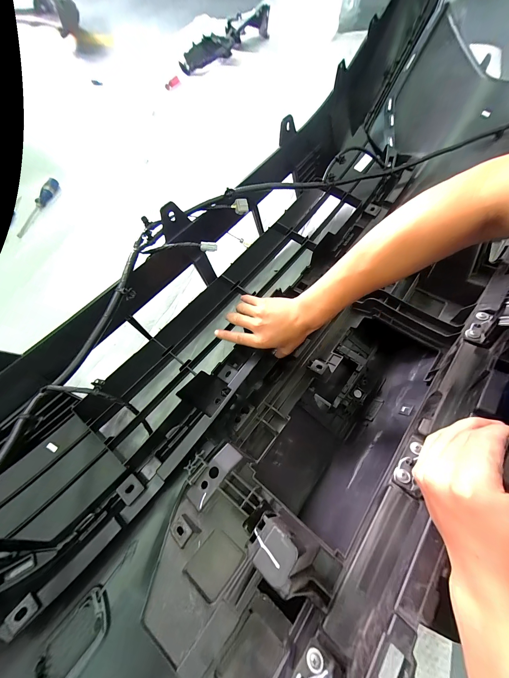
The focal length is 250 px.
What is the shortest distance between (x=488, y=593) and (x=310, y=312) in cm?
30.7

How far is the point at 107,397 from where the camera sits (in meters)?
0.38

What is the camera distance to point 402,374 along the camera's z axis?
0.50m

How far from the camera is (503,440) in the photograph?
188mm

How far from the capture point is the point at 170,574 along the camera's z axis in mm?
316

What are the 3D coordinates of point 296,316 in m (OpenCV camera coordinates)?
(0.065, -0.034, 0.392)

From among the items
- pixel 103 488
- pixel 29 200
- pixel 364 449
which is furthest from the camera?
pixel 29 200

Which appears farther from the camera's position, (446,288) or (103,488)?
(446,288)

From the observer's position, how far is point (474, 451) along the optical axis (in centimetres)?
18.8

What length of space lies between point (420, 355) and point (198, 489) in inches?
18.25

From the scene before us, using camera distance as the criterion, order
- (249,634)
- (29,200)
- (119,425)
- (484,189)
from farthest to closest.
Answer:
(29,200) > (119,425) > (249,634) > (484,189)

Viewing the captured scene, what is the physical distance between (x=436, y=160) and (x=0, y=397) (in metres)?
0.99

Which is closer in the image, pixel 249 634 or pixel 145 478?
pixel 249 634

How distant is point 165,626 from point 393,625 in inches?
10.09

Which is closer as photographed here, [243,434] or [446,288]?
[243,434]

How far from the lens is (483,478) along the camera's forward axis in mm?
171

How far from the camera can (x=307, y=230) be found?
72.3cm

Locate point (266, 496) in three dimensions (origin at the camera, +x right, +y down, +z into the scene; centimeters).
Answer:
(1.8, 22.3, 35.6)

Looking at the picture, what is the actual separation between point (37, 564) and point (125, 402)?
0.21 metres

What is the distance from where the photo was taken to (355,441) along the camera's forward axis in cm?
44.5

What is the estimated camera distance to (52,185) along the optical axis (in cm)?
83.0

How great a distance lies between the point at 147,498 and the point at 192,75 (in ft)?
6.41

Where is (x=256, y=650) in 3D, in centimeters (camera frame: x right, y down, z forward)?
(0.3, 35.3, 28.6)
